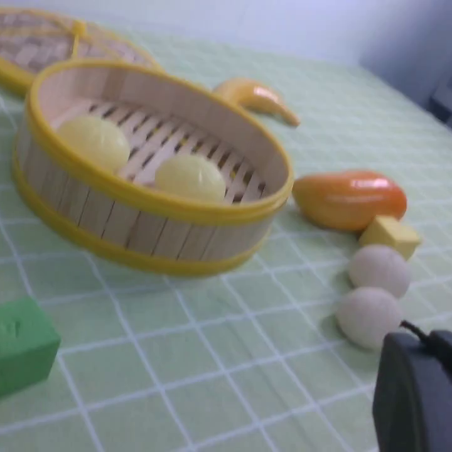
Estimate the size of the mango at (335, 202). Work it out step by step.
Physical size ≈ 10.9 cm
Edge pixels: (298, 206), (405, 196)
Size in the image = √((405 - 298)² + (206 - 196)²) = 107 px
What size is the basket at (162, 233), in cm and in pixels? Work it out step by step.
Physical size ≈ 19.4 cm
Edge pixels: (21, 124), (273, 216)
Size in the image = √((273 - 21)² + (216 - 124)²) = 268 px
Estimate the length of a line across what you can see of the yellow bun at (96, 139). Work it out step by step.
Physical size ≈ 5.2 cm
Edge pixels: (65, 121), (128, 157)
Size in the image = √((128 - 65)² + (157 - 121)²) = 73 px
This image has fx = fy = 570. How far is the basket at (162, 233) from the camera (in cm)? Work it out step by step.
Distance from the camera = focal length · physical size / size in the image = 570 · 19.4 / 268 = 41.3 cm
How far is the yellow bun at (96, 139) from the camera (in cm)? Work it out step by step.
Distance from the camera = focal length · physical size / size in the image = 570 · 5.2 / 73 = 40.6 cm
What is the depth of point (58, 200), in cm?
39.0
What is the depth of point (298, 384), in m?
0.38
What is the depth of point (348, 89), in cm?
102.1
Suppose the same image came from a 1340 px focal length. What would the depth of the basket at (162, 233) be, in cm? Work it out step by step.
Distance from the camera = focal length · physical size / size in the image = 1340 · 19.4 / 268 = 97.0 cm
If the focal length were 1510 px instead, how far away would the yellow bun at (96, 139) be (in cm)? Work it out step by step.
Distance from the camera = focal length · physical size / size in the image = 1510 · 5.2 / 73 = 107.6 cm
